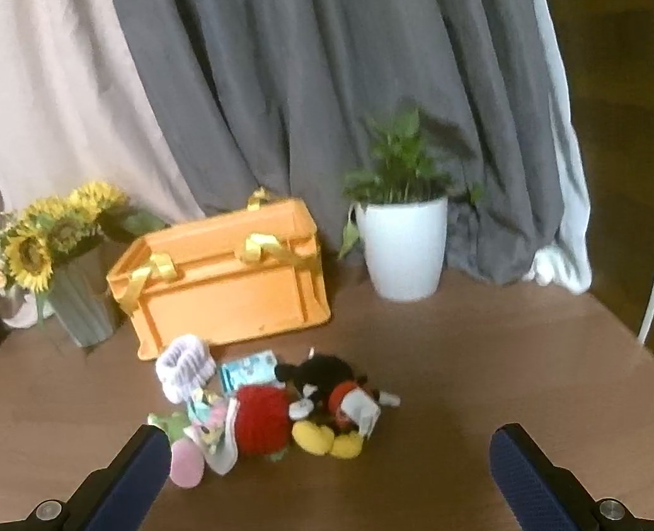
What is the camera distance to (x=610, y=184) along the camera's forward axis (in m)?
0.43

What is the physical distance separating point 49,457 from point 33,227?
0.32 m

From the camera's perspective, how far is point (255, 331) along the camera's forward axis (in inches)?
20.48

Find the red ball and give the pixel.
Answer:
[261,421]

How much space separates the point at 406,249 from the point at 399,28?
0.33 metres

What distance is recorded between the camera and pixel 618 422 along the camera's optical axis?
11.55 inches

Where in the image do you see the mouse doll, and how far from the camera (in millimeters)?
[333,399], 333 millimeters

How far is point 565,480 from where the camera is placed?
0.215ft

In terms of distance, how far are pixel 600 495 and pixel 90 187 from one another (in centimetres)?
78.2

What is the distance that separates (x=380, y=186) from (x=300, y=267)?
152 mm

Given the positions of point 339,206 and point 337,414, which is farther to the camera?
point 339,206

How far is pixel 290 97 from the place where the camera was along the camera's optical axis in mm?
550

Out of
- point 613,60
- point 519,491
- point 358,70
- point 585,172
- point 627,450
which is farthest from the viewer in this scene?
point 358,70

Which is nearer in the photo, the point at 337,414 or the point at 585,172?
the point at 337,414

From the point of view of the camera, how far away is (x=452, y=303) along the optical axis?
54.7cm

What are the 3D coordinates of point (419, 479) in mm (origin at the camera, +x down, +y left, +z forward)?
(182, -80, 291)

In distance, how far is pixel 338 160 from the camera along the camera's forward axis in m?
0.61

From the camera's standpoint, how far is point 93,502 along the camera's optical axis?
0.195 feet

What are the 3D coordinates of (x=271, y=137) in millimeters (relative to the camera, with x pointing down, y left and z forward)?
(-216, 92, 625)
